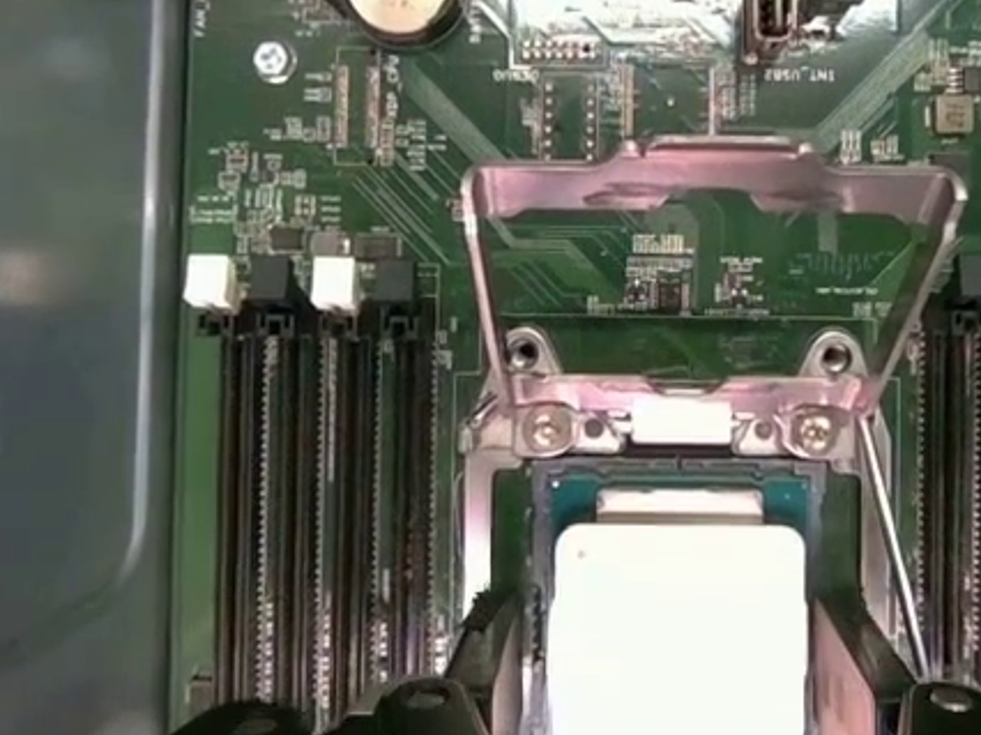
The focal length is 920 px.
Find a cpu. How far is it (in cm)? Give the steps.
Position in the image: (678, 650)
Edge pixels: (546, 634), (809, 634)
Size in the image = 809 - 546 = 263 px
Real size: about 4.4 cm
Depth = focal length * real size / size in the image = 920 * 4.4 / 263 = 15.4 cm
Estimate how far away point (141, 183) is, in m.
0.157
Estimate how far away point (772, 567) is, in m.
0.149
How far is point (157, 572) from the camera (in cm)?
16.0
